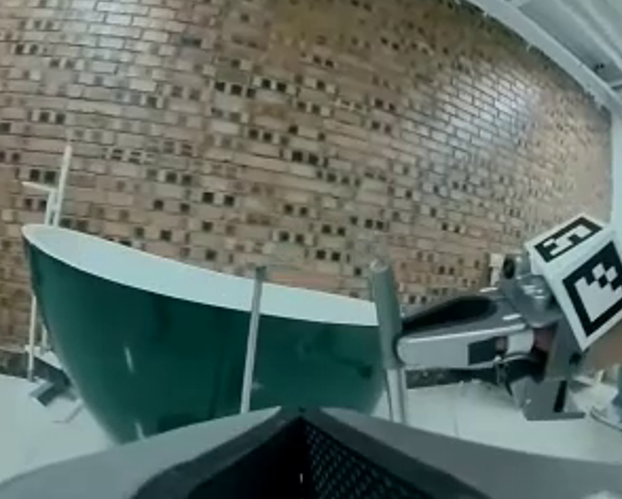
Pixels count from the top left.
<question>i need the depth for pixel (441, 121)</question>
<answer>1.63 m</answer>
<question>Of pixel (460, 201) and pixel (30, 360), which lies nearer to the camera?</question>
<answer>Pixel (30, 360)</answer>
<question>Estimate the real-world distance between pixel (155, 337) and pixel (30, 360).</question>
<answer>0.83 m</answer>
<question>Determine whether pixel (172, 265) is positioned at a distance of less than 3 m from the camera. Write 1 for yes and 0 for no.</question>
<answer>1</answer>
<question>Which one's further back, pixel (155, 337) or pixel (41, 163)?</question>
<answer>Pixel (41, 163)</answer>
